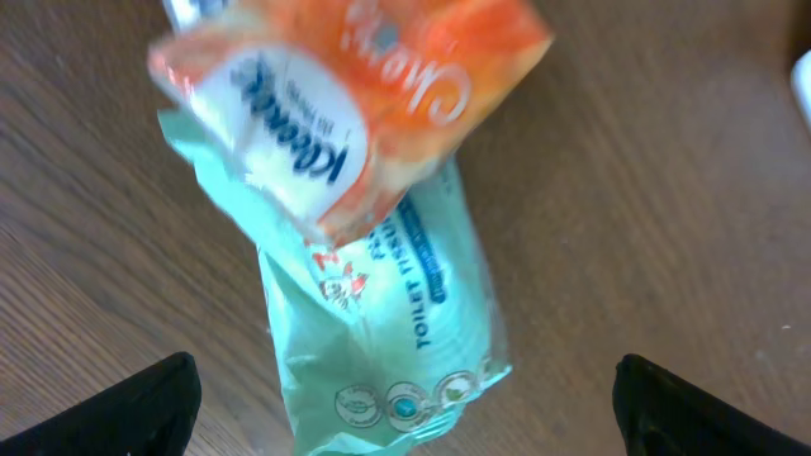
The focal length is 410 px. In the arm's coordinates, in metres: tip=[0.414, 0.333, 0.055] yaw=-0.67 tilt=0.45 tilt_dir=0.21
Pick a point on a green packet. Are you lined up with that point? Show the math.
Green packet: pixel (387, 327)
Going straight down, the gripper lands at: (374, 337)
Gap right in the picture ~ 0.003 m
Gap up in the picture ~ 0.004 m
Picture right, in the arm's axes = (cos(yaw), sin(yaw)) = (cos(-0.67), sin(-0.67)) = (0.784, -0.621)
Picture up, in the arm's axes = (-sin(yaw), cos(yaw)) = (0.621, 0.784)
Move = gap right * picture right + gap up * picture up = 0.003 * (0.784, -0.621) + 0.004 * (0.621, 0.784) = (0.005, 0.001) m
Goal = tip + move = (0.414, 0.333) + (0.005, 0.001) = (0.419, 0.334) m
Length of the move = sqrt(0.005**2 + 0.001**2) = 0.005 m
Lined up (within 0.02 m)? 0.005 < 0.02, so yes
